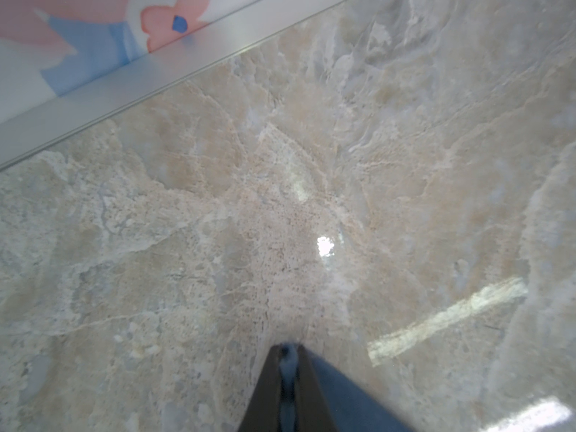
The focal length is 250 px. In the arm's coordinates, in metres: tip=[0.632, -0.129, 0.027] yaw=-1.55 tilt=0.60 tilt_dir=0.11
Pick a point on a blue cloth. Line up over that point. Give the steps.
Blue cloth: at (342, 395)
Going straight down, the gripper lands at: (289, 348)
Gap right in the image ~ 0.021 m
Gap up in the image ~ -0.016 m
Image right, in the arm's axes = (cos(yaw), sin(yaw)) = (cos(-1.55), sin(-1.55)) = (0.021, -1.000)
Image up, in the arm's axes = (-sin(yaw), cos(yaw)) = (1.000, 0.021)
Move = gap right * image right + gap up * image up = 0.021 * (0.021, -1.000) + (-0.016) * (1.000, 0.021) = (-0.016, -0.021) m
Goal = tip + move = (0.632, -0.129) + (-0.016, -0.021) = (0.616, -0.150) m
Length of the move = sqrt((-0.016)**2 + (-0.021)**2) = 0.026 m
Lined up to begin with (within 0.02 m)? 0.026 >= 0.02, so no
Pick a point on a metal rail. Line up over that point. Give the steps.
Metal rail: at (131, 96)
Going straight down, the gripper lands at: (289, 348)
Gap right in the image ~ -0.075 m
Gap up in the image ~ 0.105 m
Image right, in the arm's axes = (cos(yaw), sin(yaw)) = (cos(-1.55), sin(-1.55)) = (0.021, -1.000)
Image up, in the arm's axes = (-sin(yaw), cos(yaw)) = (1.000, 0.021)
Move = gap right * image right + gap up * image up = -0.075 * (0.021, -1.000) + 0.105 * (1.000, 0.021) = (0.103, 0.077) m
Goal = tip + move = (0.632, -0.129) + (0.103, 0.077) = (0.735, -0.052) m
Length of the move = sqrt(0.103**2 + 0.077**2) = 0.129 m
Lined up to begin with (within 0.02 m)? 0.129 >= 0.02, so no
